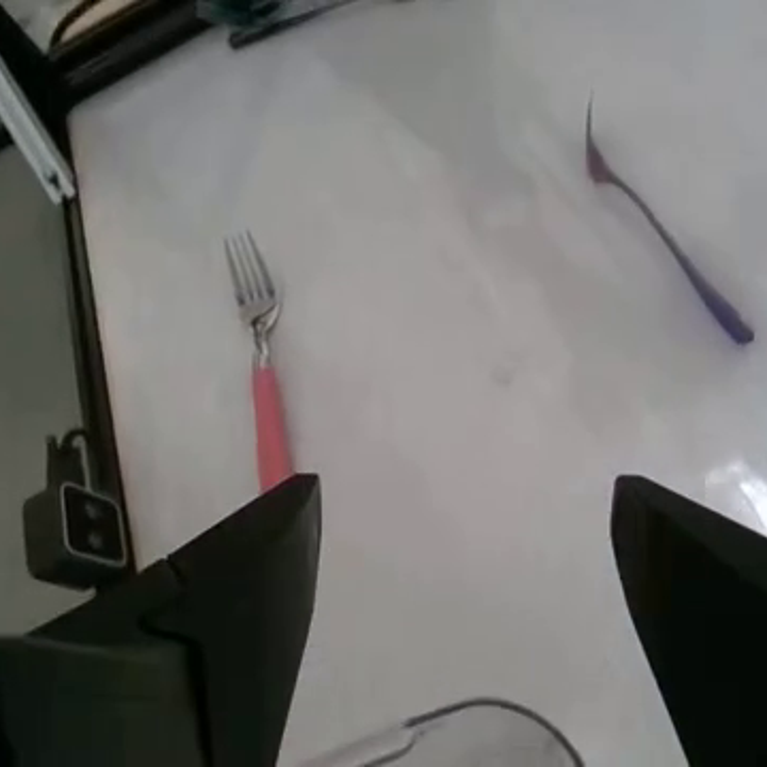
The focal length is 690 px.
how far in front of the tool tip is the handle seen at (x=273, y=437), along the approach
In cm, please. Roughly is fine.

The axial distance from the jaws to the handle seen at (x=273, y=437) is 26 centimeters.

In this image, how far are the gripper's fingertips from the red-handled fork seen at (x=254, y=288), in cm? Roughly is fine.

The straight-line distance between the gripper tips and the red-handled fork seen at (x=254, y=288) is 37 centimeters.

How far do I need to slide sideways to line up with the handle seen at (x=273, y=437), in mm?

To line the gripper up with the handle seen at (x=273, y=437), it needs to move 87 millimeters left.

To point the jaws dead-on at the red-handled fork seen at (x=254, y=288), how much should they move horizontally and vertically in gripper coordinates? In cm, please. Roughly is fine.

Aligning the claw with the red-handled fork seen at (x=254, y=288) in the tool frame takes 11 centimeters left and 4 centimeters down.

